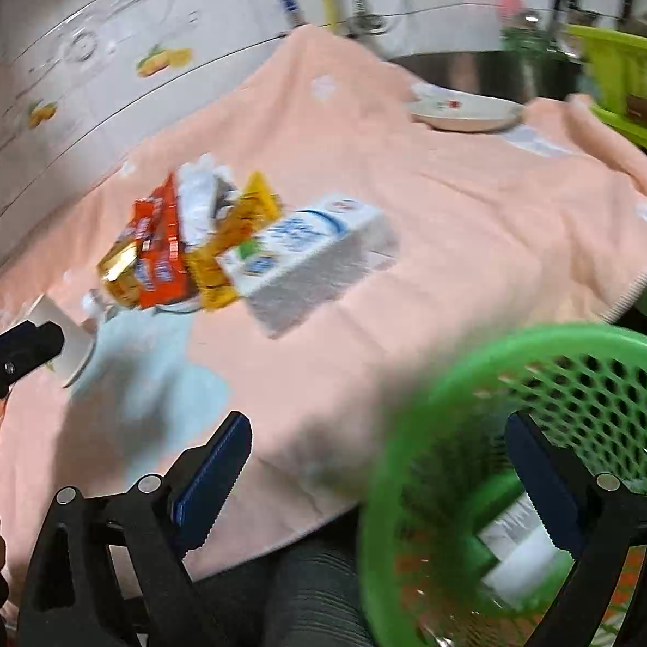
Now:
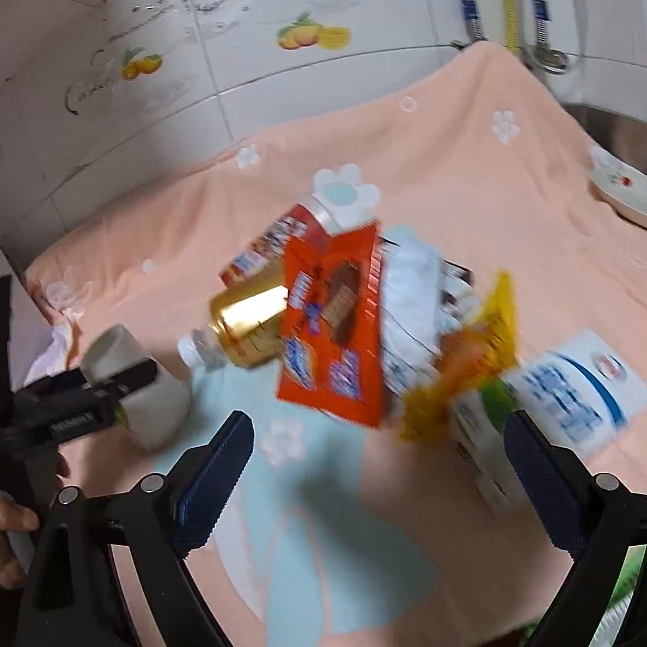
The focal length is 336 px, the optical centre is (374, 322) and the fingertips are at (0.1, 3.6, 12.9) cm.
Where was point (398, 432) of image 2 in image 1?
[207, 301]
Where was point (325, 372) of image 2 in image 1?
[155, 271]
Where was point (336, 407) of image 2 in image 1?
[166, 296]
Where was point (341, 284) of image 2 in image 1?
[160, 215]
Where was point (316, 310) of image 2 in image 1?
[151, 237]
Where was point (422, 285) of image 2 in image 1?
[203, 196]
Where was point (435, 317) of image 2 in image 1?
[212, 212]
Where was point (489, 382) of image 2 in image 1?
[246, 239]
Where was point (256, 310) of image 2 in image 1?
[125, 257]
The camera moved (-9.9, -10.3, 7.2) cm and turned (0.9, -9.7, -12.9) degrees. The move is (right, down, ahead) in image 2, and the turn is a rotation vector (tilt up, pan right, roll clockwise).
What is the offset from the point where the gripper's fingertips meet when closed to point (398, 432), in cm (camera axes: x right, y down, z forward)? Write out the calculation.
Match in image 1: (207, 301)
Lens distortion: noticeable, but triangulation still works here
Corrected for the turn = (207, 301) rotated by (-0.9, 9.7, 12.9) degrees = (280, 279)
Shift in y = 279 - 432 = -153 px
Pixels from centre = 279 - 322 = -43 px
Depth = (focal length * move down - pixels from centre * move ahead) / shift = (336 * (-10.3) - (-43) * 7.2) / (-153) = (-3460.8 - (-309.6)) / (-153) = -3151.2 / (-153) = 20.6 cm
Right of the camera ≈ 1.5 cm
Down from the camera ≈ 7.0 cm
Offset = (right, down, depth) - fingertips = (1.5, 7.0, 20.6) - (0.1, 3.6, 12.9) = (1.4, 3.4, 7.7) cm
Between the fingers? no
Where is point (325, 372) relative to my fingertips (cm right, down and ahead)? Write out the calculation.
Match in image 1: (155, 271)
Lens distortion: too large to triangulate
Depth by eye ≈ 19.0 cm
Right of the camera = (x - centre x) * depth / focal length = (325 - 374) * 19.0 / 336 = -2.8 cm
Down from the camera = (y - centre y) * depth / focal length = (372 - 322) * 19.0 / 336 = 2.8 cm
Offset = (right, down, depth) - fingertips = (-2.8, 2.8, 19.0) - (0.1, 3.6, 12.9) = (-2.9, -0.8, 6.1) cm
Between the fingers? no
